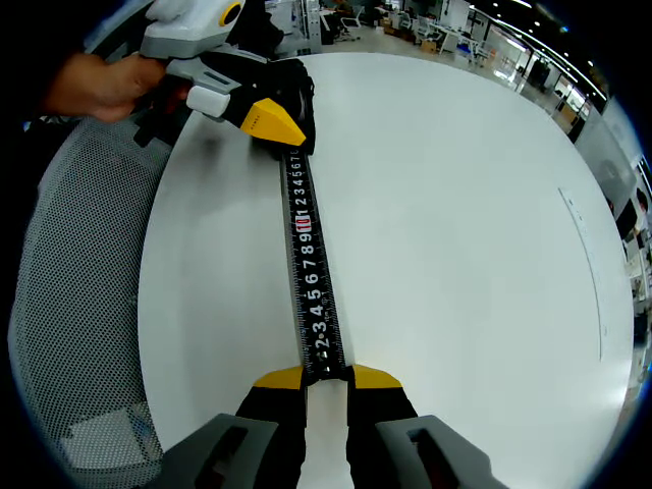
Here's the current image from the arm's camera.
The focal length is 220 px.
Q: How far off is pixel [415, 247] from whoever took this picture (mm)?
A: ~147 millimetres.
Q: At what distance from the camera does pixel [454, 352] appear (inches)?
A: ~4.8 inches.
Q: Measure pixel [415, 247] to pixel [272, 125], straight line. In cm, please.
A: ~13.9 centimetres.
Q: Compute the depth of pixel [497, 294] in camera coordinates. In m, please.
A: ~0.132 metres.
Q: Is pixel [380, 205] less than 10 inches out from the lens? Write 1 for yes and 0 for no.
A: 1
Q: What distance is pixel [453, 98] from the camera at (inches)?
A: ~8.7 inches.
